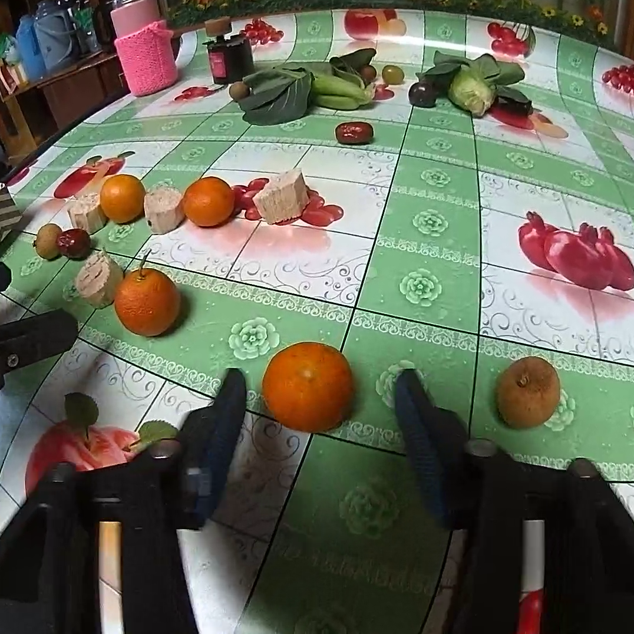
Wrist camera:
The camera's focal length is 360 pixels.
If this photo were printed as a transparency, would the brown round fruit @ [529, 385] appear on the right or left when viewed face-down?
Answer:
Left
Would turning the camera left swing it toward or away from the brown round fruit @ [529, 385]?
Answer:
Away from
